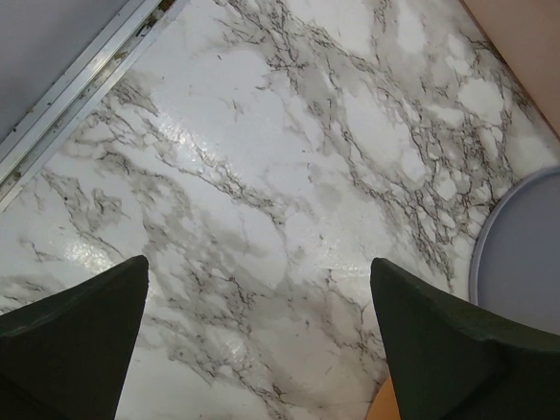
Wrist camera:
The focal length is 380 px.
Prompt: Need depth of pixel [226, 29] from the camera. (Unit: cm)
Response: 32.2 cm.

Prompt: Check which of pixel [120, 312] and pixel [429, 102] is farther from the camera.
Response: Pixel [429, 102].

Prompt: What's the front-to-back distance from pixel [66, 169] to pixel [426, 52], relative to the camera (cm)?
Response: 6.8 cm.

